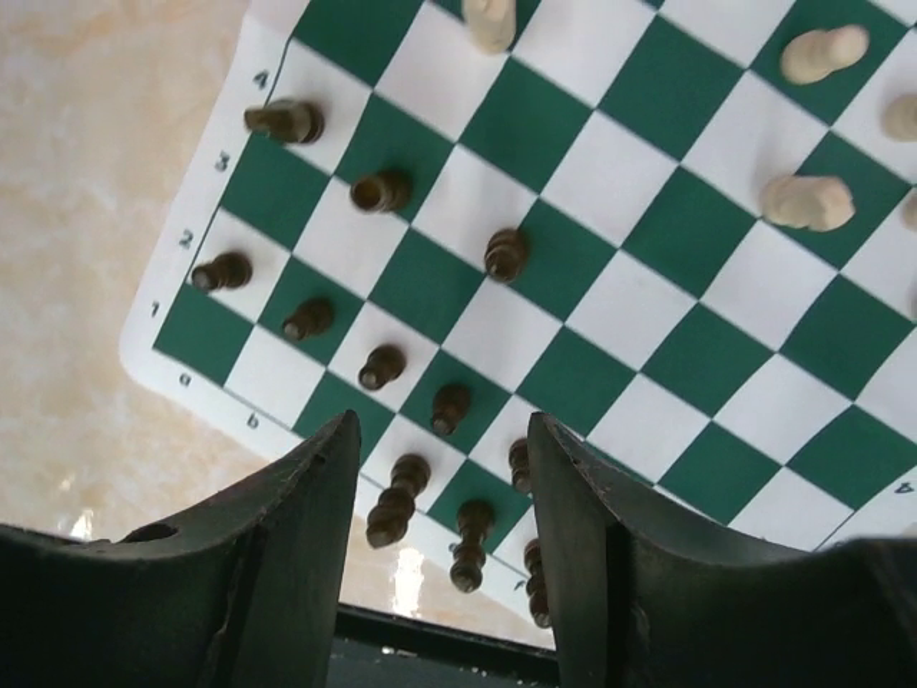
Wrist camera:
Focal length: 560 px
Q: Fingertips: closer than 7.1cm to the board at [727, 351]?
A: no
